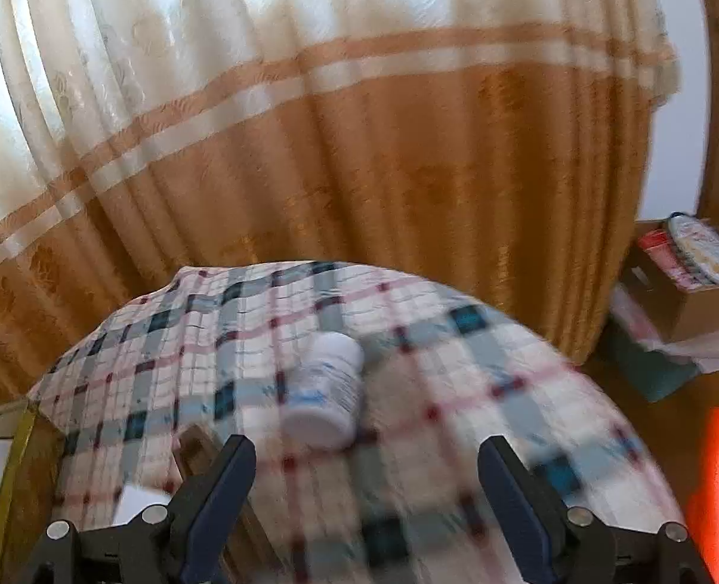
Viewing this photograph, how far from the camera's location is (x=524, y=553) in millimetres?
63

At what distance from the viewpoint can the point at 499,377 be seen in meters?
0.17

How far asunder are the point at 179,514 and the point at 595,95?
25.35 inches

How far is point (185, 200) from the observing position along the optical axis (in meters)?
0.43

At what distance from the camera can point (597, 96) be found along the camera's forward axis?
1.374 ft

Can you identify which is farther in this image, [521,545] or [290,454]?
[290,454]

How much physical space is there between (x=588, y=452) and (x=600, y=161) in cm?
54.0

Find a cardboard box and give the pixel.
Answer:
(709, 293)

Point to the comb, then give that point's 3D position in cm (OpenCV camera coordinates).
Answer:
(194, 451), at (-9.2, 8.5, 17.3)

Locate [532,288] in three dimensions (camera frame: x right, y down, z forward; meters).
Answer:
(0.335, -0.015, 0.659)

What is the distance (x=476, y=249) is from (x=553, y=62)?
0.36 m

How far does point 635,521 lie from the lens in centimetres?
9.6

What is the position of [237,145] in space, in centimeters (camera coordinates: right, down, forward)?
(-14.6, -18.0, 40.2)

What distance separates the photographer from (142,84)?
0.34 meters

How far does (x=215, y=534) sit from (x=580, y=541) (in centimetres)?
8.6

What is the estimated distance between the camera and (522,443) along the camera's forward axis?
0.14m

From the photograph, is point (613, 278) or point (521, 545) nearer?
point (521, 545)

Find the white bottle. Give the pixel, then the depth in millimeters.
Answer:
[326,398], 161 millimeters

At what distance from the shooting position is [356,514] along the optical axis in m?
0.14

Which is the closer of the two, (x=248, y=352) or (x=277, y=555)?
(x=277, y=555)
